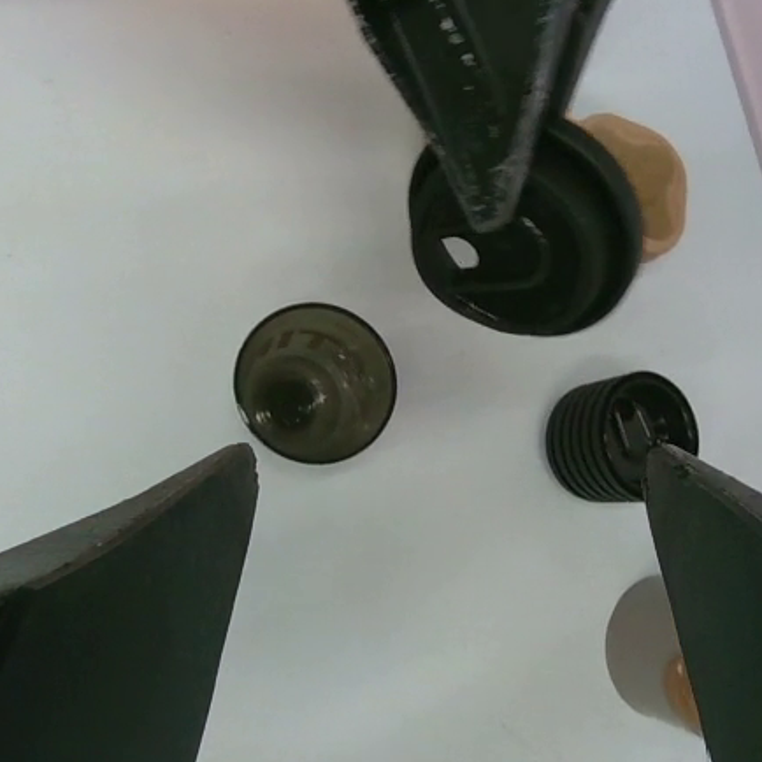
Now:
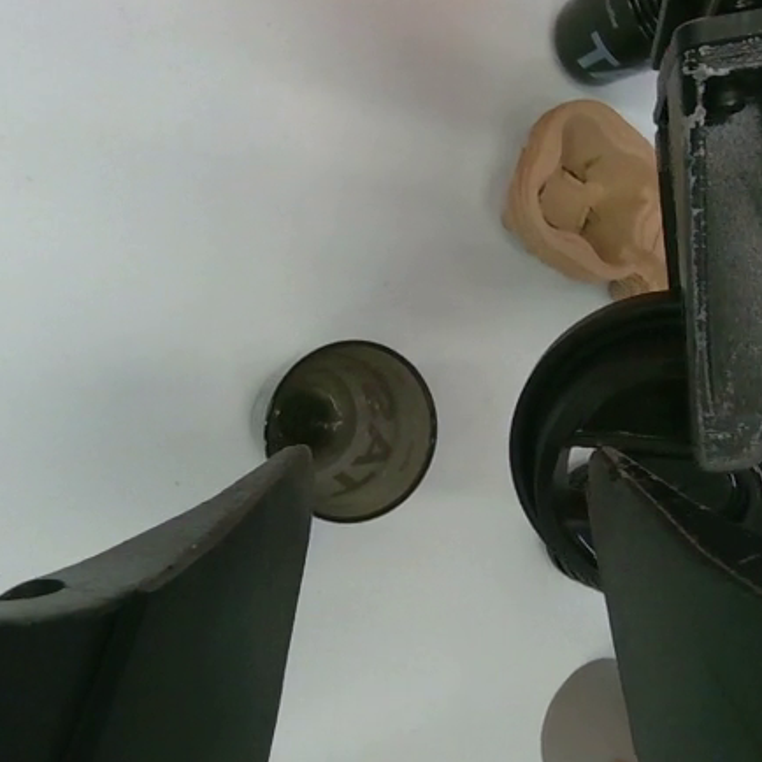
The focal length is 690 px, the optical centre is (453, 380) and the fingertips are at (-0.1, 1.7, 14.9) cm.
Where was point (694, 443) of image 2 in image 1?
[466, 217]
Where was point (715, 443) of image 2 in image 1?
[477, 213]
